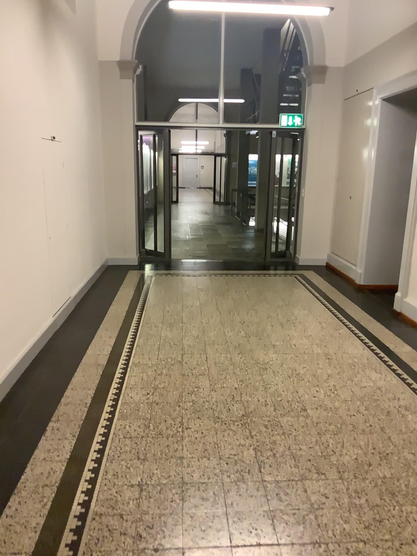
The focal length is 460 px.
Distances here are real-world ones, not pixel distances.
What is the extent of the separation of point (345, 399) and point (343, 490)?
95cm

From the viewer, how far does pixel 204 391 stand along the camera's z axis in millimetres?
3195

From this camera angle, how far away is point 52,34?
418cm

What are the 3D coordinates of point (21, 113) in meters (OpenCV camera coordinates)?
(-1.37, -1.17, 3.40)

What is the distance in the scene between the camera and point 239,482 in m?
2.27

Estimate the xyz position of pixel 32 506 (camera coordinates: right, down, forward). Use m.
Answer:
(-0.79, 1.06, 2.08)

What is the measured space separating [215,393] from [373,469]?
1136mm

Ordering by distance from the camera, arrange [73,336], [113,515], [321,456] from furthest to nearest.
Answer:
[73,336], [321,456], [113,515]

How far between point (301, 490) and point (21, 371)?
7.18ft

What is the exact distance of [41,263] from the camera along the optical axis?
3.87 metres

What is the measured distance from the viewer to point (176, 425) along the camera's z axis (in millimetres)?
2760

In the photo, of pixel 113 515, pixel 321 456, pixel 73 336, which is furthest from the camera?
pixel 73 336

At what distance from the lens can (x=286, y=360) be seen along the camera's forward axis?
3732 millimetres

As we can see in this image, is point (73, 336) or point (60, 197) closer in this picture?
point (73, 336)

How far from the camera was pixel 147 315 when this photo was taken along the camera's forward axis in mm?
4777

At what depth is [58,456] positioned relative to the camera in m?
2.44

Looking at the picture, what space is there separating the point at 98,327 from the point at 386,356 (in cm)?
261

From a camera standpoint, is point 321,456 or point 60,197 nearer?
point 321,456

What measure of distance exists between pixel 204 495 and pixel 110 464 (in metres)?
0.53

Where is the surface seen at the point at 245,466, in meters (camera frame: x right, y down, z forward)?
(0.20, 1.01, 2.39)

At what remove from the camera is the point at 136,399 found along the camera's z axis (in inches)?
121

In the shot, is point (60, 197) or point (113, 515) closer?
point (113, 515)

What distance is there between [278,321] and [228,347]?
90cm
